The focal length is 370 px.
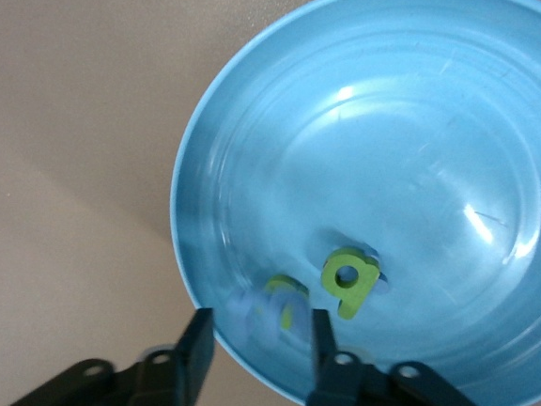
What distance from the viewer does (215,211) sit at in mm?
184

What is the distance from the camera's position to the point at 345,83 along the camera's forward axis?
0.514ft

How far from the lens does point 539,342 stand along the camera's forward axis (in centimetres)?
16.1

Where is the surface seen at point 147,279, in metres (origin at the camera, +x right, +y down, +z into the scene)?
(-0.073, 0.046, 0.220)

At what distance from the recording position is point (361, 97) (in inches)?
6.24

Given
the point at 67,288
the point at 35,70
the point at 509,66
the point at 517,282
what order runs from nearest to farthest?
the point at 509,66, the point at 517,282, the point at 35,70, the point at 67,288

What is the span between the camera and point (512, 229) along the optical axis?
160mm

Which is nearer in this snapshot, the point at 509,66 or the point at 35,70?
the point at 509,66

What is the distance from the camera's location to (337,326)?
0.19 meters

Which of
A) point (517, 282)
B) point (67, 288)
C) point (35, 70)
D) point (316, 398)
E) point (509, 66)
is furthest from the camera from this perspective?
point (67, 288)

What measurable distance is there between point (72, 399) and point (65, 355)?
0.19 meters

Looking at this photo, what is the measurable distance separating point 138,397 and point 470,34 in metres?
0.16

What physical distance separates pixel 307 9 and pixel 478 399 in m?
0.19

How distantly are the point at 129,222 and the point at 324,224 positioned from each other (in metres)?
0.11

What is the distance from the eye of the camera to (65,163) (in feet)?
0.69

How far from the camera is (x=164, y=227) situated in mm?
208

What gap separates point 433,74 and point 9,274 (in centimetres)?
27.7

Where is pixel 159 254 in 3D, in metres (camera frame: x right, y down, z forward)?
(-0.064, 0.030, 0.213)

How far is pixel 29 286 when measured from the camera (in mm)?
243

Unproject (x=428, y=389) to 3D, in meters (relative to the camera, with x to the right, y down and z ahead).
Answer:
(0.044, 0.051, 0.098)

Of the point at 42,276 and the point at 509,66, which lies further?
the point at 42,276

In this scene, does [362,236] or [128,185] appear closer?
[362,236]

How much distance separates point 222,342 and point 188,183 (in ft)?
0.27
